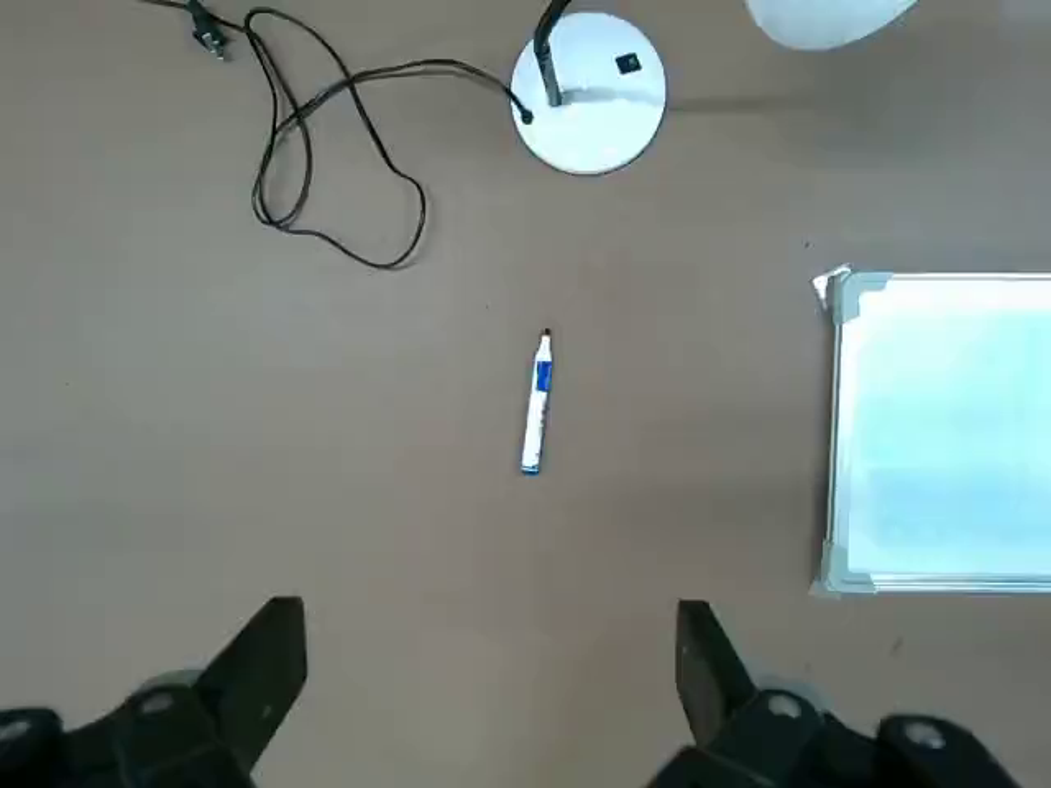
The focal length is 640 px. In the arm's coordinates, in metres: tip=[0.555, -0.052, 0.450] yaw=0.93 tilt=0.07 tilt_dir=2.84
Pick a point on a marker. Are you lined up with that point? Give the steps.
Marker: pixel (534, 406)
Spot straight below the gripper: (538, 427)
Error right in the picture: about -0.004 m
Error up in the picture: about 0.020 m
Picture right, in the arm's axes = (cos(yaw), sin(yaw)) = (cos(0.93), sin(0.93)) = (0.598, 0.802)
Picture up, in the arm's axes = (-sin(yaw), cos(yaw)) = (-0.802, 0.598)
Move = error right * picture right + error up * picture up = -0.004 * (0.598, 0.802) + 0.020 * (-0.802, 0.598) = (-0.018, 0.009) m
New position = tip + move = (0.555, -0.052) + (-0.018, 0.009) = (0.537, -0.043) m
Distance to move = sqrt((-0.018)^2 + 0.009^2) = 0.02012 m
Lined up (within 0.02 m)? 0.02012 >= 0.02, so no
